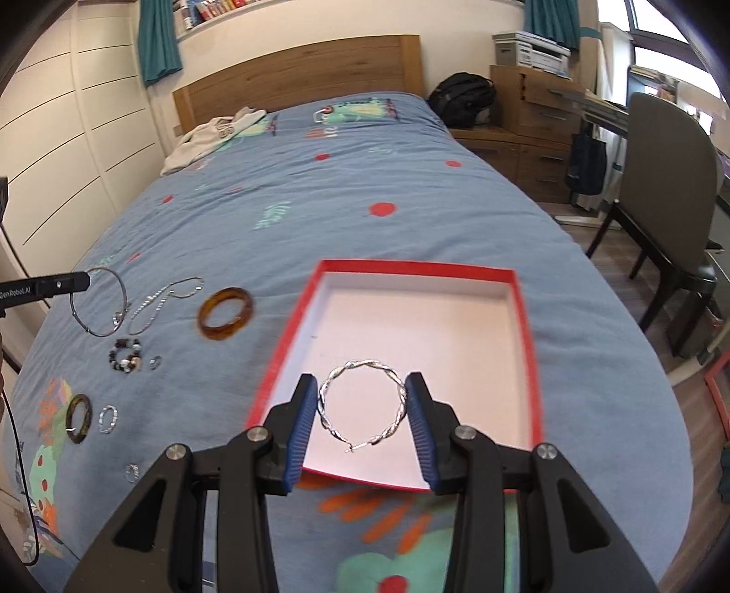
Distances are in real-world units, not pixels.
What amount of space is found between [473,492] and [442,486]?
12 mm

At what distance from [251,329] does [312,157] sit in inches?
24.13

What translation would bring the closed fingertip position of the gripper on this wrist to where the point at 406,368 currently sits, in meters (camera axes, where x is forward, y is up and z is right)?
(0.109, -0.017, 0.039)

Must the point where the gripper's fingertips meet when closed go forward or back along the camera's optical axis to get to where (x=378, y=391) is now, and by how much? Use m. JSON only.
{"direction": "forward", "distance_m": 0.098}

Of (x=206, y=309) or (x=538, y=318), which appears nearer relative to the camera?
(x=538, y=318)

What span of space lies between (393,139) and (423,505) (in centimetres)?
92.3

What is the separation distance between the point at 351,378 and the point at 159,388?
0.220m

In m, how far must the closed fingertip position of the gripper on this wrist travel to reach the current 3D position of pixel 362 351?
0.127

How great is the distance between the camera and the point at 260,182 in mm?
619

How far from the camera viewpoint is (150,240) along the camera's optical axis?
0.508m

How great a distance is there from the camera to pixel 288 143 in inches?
35.07

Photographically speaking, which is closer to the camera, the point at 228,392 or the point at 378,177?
the point at 228,392

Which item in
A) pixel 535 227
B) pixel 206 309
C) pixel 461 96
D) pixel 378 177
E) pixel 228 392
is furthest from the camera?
pixel 461 96

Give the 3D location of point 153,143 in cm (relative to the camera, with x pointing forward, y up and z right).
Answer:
(130.7, 115.2, -145.1)

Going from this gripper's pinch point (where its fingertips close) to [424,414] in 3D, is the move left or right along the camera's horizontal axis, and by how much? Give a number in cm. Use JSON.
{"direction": "right", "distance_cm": 2.1}

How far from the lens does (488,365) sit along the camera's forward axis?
225mm

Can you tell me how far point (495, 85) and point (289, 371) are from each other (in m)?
1.867

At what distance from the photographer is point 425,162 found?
602mm

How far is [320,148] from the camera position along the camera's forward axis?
76.7 cm

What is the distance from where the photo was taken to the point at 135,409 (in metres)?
0.229

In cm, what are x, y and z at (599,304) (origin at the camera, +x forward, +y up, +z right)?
(25.5, 0.4, 29.8)

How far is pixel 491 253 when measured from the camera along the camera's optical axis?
329 millimetres

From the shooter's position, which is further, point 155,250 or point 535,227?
point 155,250

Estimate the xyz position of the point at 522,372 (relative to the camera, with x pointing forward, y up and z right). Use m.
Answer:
(0.197, -0.053, 0.131)

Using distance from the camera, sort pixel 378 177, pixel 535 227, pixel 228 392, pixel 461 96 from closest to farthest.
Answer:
pixel 228 392 < pixel 535 227 < pixel 378 177 < pixel 461 96

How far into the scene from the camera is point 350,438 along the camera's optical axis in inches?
7.89

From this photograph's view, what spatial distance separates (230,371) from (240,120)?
1.361 m
